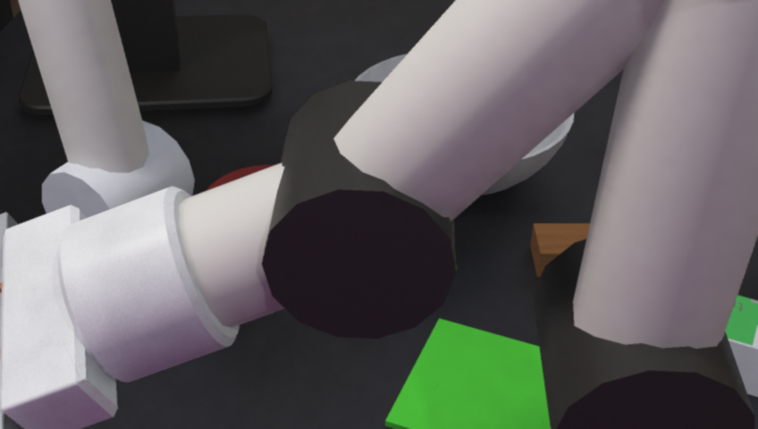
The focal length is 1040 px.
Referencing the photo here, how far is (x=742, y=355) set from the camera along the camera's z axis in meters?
0.630

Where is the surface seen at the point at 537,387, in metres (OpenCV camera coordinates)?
(0.098, 0.107, 0.640)

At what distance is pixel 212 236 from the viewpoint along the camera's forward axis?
40.9cm

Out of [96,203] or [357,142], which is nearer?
[357,142]

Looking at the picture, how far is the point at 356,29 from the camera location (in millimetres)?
1038

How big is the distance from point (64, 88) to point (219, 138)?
0.309 metres

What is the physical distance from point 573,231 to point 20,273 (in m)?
0.418

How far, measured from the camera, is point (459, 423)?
615mm

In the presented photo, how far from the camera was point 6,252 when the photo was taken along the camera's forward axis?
452 millimetres

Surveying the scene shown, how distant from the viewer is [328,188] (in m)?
0.380

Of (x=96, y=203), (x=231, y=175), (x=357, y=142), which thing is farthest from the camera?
(x=231, y=175)

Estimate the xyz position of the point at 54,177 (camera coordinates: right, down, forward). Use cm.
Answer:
(-18.5, -2.1, 59.1)

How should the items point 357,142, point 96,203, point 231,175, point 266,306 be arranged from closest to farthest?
point 357,142
point 266,306
point 96,203
point 231,175

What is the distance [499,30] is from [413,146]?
0.057 m

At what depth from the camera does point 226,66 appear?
3.111 feet

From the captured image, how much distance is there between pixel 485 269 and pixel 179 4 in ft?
1.668

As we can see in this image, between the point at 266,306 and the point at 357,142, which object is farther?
the point at 266,306

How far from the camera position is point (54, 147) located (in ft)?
2.792

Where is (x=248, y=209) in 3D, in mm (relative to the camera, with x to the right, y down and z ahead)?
(-52, -2, 410)

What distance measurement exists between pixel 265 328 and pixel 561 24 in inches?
16.12

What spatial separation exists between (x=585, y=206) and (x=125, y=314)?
47.6 centimetres

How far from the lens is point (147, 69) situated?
93.4 centimetres

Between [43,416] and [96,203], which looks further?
[96,203]
